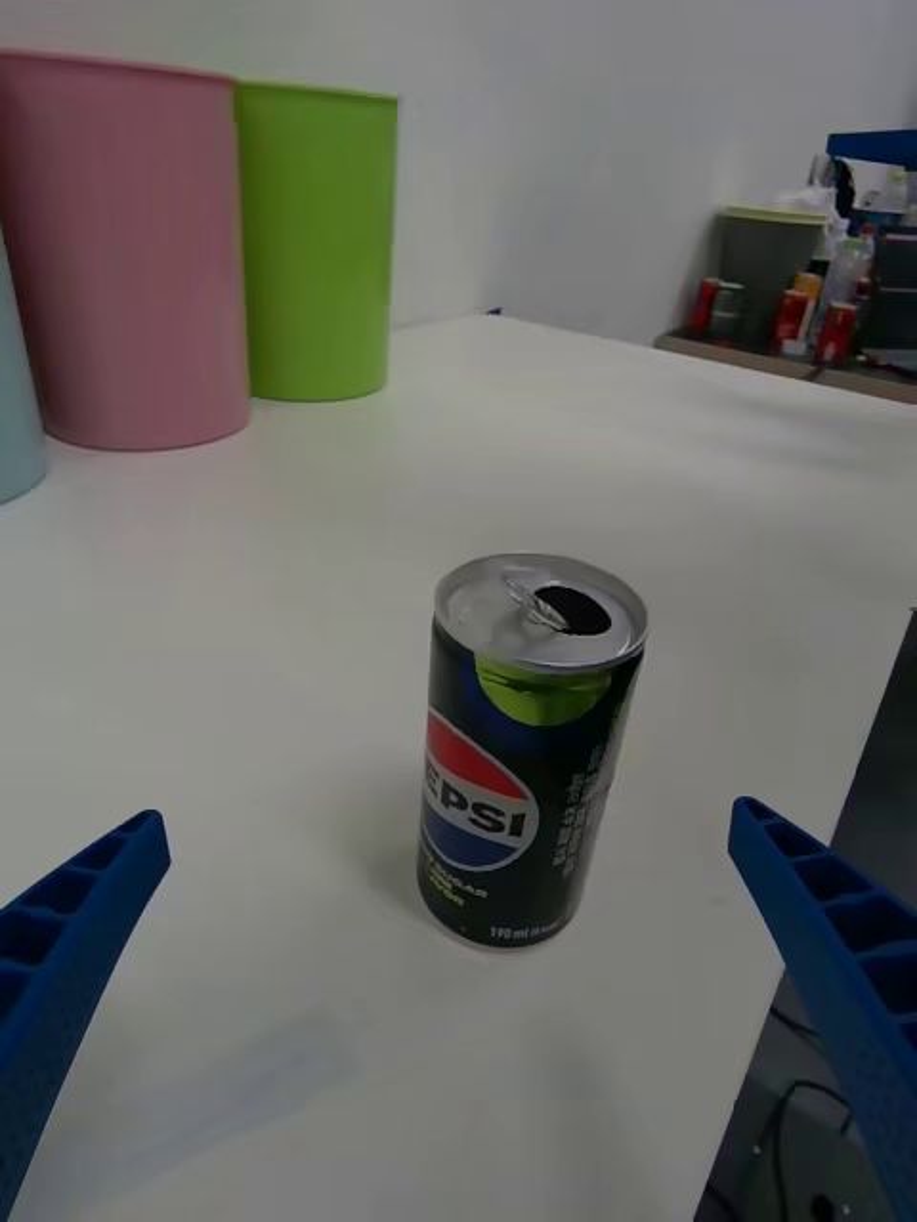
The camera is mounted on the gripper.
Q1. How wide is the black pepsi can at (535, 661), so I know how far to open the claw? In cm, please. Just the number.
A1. 4.9

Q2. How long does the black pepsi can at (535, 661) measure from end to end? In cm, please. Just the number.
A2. 11.1

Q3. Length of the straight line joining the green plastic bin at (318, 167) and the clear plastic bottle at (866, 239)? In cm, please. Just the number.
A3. 158.9

